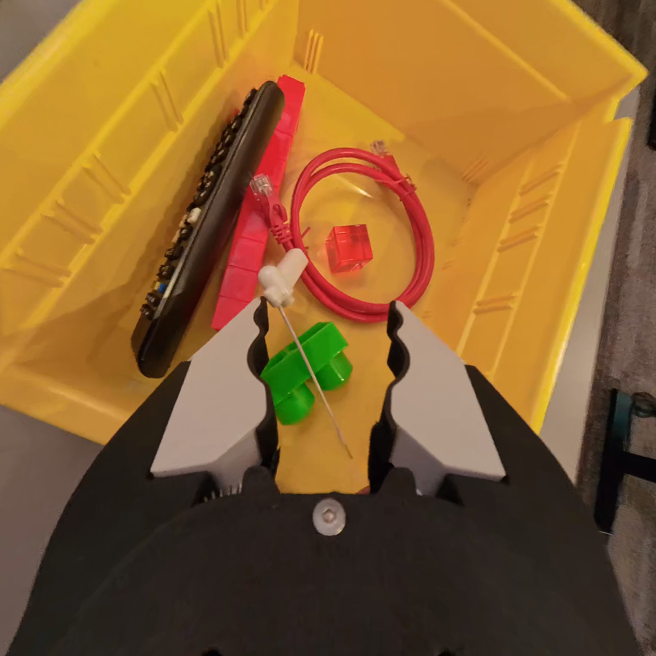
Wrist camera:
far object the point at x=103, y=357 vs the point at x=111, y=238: point at x=103, y=357
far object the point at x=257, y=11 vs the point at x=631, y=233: point at x=631, y=233
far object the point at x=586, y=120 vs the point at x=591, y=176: point at x=586, y=120
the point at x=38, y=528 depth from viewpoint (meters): 0.15
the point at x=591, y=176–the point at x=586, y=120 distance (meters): 0.05
